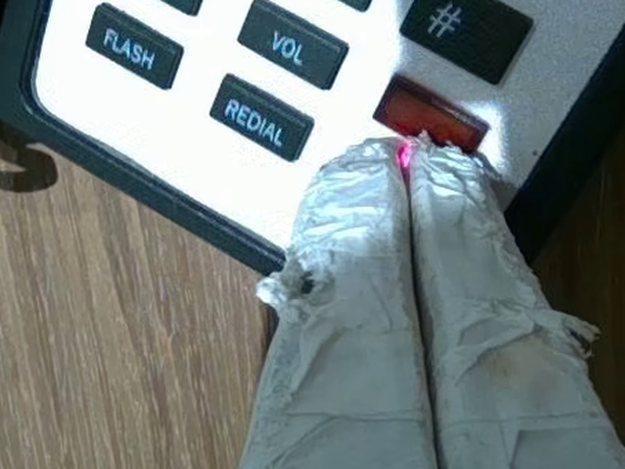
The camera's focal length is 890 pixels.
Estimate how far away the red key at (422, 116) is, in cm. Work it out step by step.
Physical size ≈ 1.4 cm
Endpoints: (383, 96), (478, 144)
Size in pixels = √((478 − 383)² + (144 − 96)²) = 106 px
Distance = focal length × physical size / size in pixels = 890 × 1.4 / 106 = 11.8 cm
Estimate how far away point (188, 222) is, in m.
0.141
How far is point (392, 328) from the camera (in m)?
0.087
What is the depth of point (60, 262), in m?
0.189
